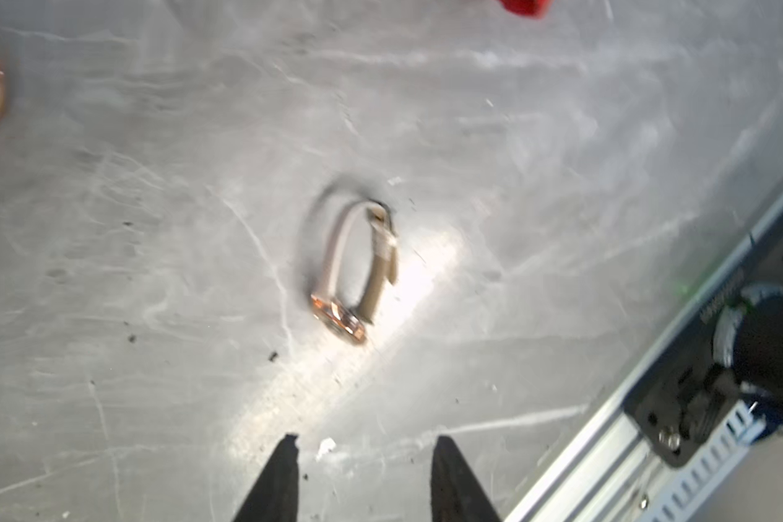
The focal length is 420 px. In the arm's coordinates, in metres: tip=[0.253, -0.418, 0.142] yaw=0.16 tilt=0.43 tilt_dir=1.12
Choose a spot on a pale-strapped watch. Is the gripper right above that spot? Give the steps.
Pale-strapped watch: pixel (346, 319)
Spot straight below the gripper: (307, 298)
Error right in the image ≈ 0.019 m
Error up in the image ≈ -0.010 m
Image right, in the arm's axes = (cos(yaw), sin(yaw)) = (cos(0.16), sin(0.16)) = (0.987, 0.159)
Image up, in the arm's axes = (-sin(yaw), cos(yaw)) = (-0.159, 0.987)
Move = error right × image right + error up × image up = 0.019 × (0.987, 0.159) + (-0.010) × (-0.159, 0.987) = (0.020, -0.007) m
Target = tip + move = (0.253, -0.418) + (0.020, -0.007) = (0.273, -0.425) m
Distance to move = √(0.020² + (-0.007)²) = 0.021 m
Lined up (within 0.02 m)? 0.021 ≥ 0.02, so no
